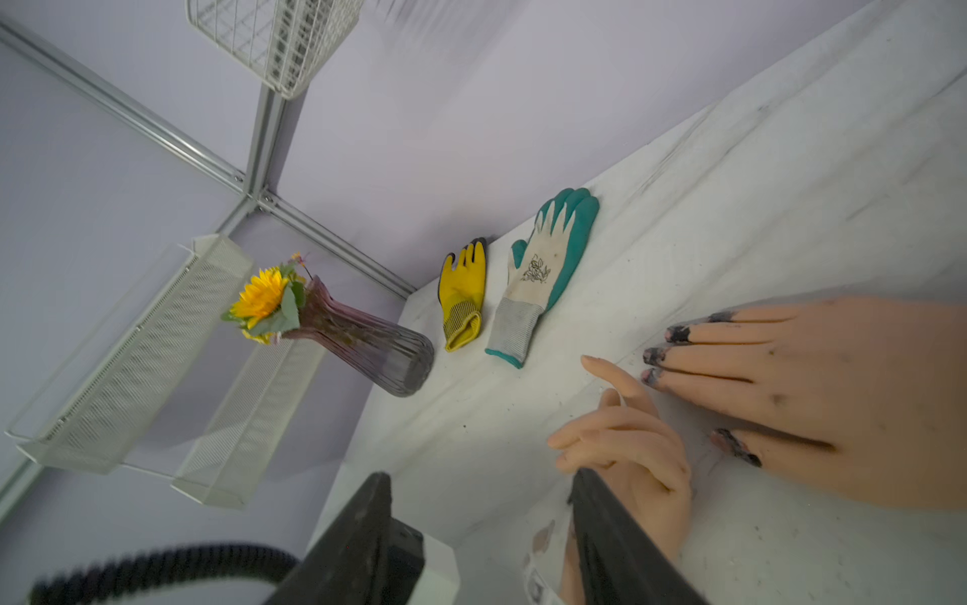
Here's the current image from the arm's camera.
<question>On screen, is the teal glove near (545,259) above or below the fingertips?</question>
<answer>above</answer>
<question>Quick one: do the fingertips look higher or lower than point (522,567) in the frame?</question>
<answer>higher</answer>
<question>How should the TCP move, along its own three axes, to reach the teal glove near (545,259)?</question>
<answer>7.9 centimetres right, then 5.9 centimetres down, then 32.4 centimetres forward</answer>
